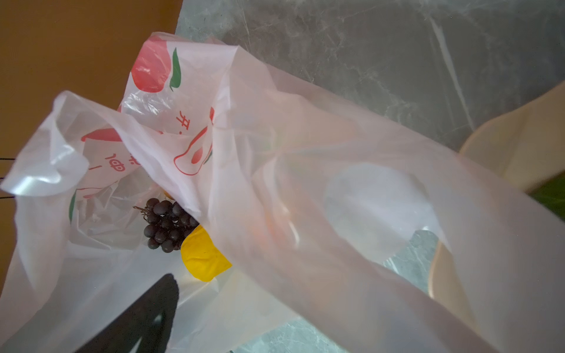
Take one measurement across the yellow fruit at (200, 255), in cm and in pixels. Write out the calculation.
True span: about 6.1 cm
Opposite edges: (186, 237), (216, 276)
Span in pixels = sqrt((216 - 186)^2 + (276 - 237)^2) = 49 px
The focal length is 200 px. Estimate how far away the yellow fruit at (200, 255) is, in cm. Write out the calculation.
Depth = focal length * true span / span in pixels = 200 * 6.1 / 49 = 24.9 cm
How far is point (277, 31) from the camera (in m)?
0.273
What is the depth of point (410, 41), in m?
0.198
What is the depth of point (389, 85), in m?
0.207
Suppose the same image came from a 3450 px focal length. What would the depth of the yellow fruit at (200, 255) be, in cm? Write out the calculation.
Depth = focal length * true span / span in pixels = 3450 * 6.1 / 49 = 429.5 cm
